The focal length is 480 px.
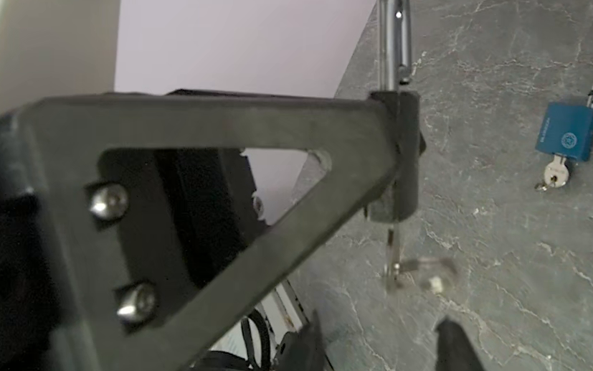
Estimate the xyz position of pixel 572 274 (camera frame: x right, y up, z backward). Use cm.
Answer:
(17.7, -5.3, -30.1)

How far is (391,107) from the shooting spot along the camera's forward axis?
107mm

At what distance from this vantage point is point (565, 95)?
32.9 cm

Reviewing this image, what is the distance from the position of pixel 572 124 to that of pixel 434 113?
166 millimetres

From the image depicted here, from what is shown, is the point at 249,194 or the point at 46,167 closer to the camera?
the point at 46,167

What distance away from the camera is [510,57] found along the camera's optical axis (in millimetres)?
386

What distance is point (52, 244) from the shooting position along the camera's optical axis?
4.59 inches

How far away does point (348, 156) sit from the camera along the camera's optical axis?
105 millimetres

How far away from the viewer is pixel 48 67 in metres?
0.148

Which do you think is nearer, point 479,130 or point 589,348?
point 589,348

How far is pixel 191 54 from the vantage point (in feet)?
2.091

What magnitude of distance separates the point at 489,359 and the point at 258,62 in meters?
0.453

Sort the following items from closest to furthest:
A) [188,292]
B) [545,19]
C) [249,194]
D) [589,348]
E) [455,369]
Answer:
[455,369], [188,292], [249,194], [589,348], [545,19]

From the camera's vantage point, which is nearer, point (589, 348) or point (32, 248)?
point (32, 248)

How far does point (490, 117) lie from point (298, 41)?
1.135ft

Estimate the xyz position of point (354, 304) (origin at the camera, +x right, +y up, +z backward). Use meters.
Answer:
(0.061, -0.104, -0.502)

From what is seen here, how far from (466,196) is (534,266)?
0.085 metres

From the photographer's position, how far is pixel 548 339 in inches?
12.19

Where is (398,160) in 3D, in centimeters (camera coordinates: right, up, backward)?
(2.2, 0.5, -10.4)

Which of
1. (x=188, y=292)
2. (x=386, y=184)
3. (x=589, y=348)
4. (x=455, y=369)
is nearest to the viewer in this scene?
(x=455, y=369)

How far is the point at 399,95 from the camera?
0.110 metres

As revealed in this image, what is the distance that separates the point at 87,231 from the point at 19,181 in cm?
1.8
